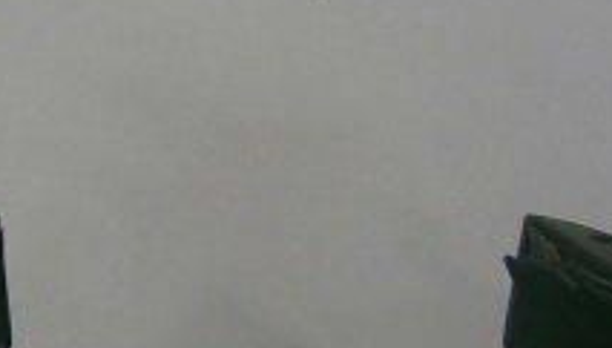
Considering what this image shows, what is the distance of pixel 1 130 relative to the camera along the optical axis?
0.530 feet

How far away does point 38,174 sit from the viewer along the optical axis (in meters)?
0.155

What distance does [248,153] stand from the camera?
0.549 ft

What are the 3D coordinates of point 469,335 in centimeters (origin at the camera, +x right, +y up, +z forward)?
(3.6, -3.6, 14.5)

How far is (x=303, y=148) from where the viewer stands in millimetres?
171

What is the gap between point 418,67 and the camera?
0.195 meters

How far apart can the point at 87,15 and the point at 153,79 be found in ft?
0.116

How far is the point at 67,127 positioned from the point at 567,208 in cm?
13.2

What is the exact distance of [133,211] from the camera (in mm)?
152

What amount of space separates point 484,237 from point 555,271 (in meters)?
0.076

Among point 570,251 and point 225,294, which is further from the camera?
point 225,294

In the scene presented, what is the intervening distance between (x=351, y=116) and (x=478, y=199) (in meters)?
0.040

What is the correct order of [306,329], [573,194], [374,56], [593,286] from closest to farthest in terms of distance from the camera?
[593,286]
[306,329]
[573,194]
[374,56]

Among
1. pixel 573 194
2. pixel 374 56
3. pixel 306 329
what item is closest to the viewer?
pixel 306 329

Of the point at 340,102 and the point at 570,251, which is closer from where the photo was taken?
the point at 570,251

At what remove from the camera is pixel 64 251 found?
143mm

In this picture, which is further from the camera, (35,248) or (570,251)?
(35,248)

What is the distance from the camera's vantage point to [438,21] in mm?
208

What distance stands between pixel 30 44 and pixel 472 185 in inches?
5.25

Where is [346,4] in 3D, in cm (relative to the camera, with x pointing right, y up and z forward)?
(1.2, 5.4, 20.8)

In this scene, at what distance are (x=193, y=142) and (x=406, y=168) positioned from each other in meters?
0.057

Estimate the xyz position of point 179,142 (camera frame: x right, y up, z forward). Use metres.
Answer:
(-0.034, 0.009, 0.167)

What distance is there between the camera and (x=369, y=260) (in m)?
0.153
